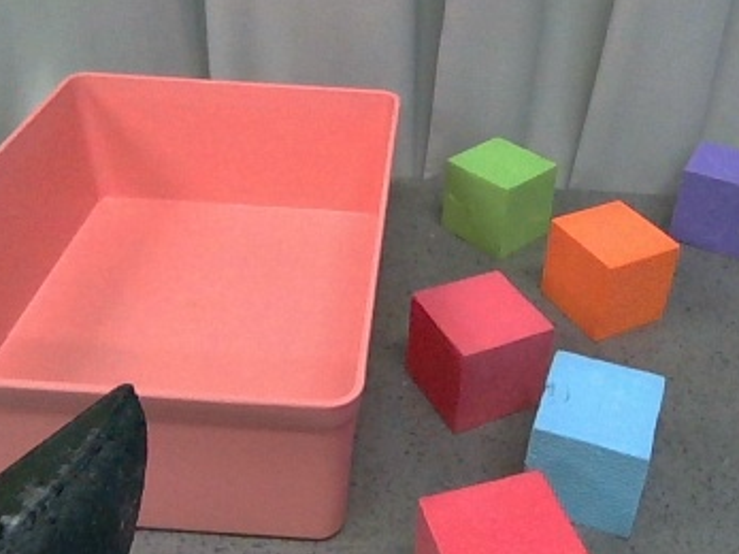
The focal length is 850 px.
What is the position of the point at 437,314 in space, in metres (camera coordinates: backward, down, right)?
(-0.471, 0.021, 0.038)

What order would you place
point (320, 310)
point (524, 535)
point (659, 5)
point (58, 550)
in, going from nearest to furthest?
point (58, 550) → point (524, 535) → point (320, 310) → point (659, 5)

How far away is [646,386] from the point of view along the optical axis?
427mm

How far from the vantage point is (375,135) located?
2.064 ft

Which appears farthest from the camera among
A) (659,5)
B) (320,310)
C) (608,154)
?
(608,154)

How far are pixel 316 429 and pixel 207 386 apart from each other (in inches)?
6.30

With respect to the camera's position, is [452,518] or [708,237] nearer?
[452,518]

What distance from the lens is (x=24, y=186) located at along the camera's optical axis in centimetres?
55.3

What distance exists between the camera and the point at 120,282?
1.922 feet

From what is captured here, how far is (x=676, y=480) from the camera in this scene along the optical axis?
454 mm

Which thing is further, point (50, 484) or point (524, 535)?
point (524, 535)

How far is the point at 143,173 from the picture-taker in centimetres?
66.4

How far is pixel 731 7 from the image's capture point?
2.090ft

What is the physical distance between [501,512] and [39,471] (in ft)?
0.991

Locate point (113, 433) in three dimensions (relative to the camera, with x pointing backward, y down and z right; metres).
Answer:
(-0.090, 0.016, -0.027)

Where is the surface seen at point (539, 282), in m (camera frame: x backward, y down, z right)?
(-0.604, 0.004, 0.122)

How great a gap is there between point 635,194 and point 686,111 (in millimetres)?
82

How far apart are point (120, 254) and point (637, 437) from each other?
0.383 m

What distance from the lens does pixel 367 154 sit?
2.095ft

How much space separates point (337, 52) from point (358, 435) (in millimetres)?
336

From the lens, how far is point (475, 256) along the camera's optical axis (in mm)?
633

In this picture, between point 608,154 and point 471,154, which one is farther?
point 608,154

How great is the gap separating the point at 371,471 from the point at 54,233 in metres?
0.293
